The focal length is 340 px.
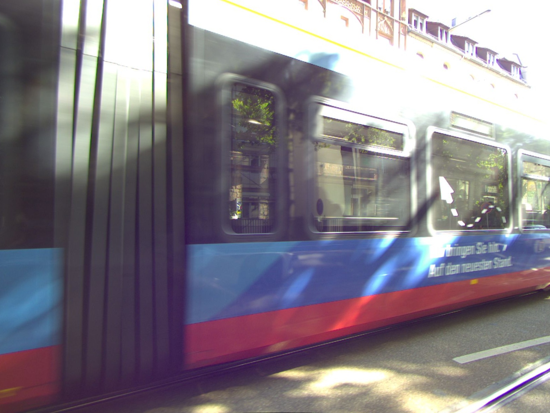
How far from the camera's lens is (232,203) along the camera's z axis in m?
2.82

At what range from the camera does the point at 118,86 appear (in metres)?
2.24

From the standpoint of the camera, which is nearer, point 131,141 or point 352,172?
point 131,141

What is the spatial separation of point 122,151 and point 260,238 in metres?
1.17

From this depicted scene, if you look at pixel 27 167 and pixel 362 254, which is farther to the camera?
pixel 362 254

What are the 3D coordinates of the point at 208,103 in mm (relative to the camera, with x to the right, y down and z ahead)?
(-526, -780, 2681)

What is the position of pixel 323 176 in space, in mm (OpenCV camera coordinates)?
(450, -272, 3126)

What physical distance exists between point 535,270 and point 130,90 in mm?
6530

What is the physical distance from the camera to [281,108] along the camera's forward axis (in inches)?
115

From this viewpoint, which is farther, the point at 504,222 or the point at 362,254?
the point at 504,222

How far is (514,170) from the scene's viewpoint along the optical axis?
5.39 metres

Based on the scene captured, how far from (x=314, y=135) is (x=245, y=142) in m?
0.80

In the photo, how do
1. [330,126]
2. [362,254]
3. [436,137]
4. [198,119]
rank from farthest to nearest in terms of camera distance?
1. [436,137]
2. [362,254]
3. [330,126]
4. [198,119]

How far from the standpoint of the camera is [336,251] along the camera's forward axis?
10.4ft

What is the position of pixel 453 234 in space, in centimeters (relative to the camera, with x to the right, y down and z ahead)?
(227, 35, 426)

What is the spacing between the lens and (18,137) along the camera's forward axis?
6.48ft

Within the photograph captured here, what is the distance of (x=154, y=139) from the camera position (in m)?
2.43

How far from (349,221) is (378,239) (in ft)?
1.49

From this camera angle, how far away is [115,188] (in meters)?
2.24

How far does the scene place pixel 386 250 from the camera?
3577 mm

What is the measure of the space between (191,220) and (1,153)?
1182 millimetres

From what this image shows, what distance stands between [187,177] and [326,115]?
147cm

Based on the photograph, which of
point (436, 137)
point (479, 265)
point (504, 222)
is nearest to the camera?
point (436, 137)
